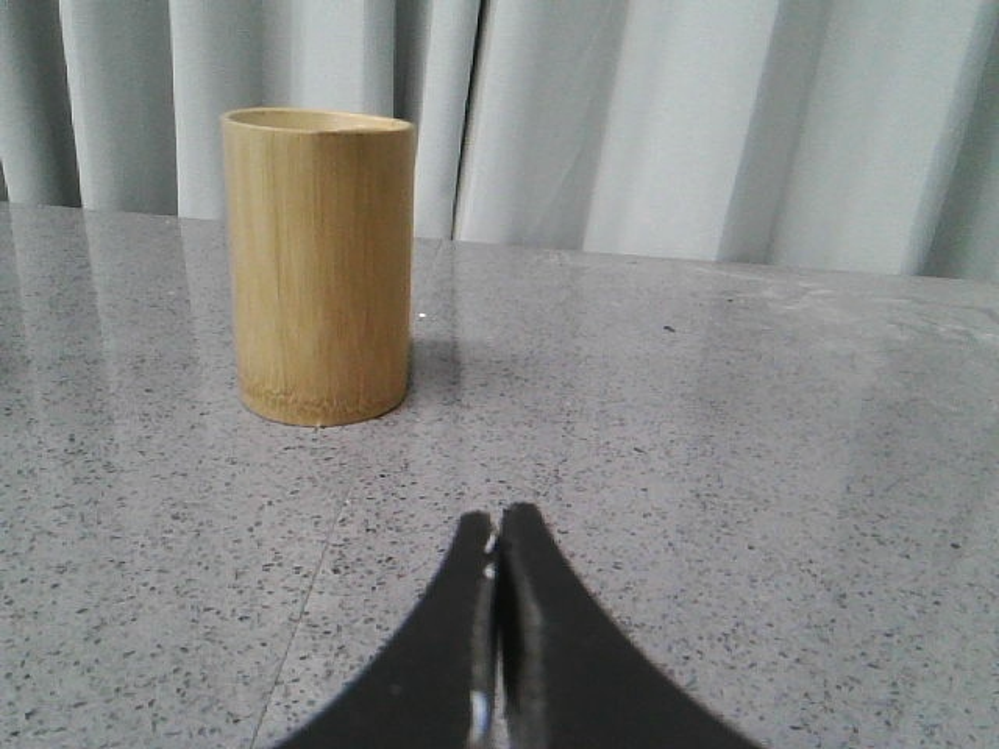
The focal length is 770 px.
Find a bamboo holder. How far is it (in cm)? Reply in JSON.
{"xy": [317, 180], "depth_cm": 30.0}
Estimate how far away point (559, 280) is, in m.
0.590
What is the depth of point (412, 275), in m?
0.573
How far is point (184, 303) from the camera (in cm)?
47.9
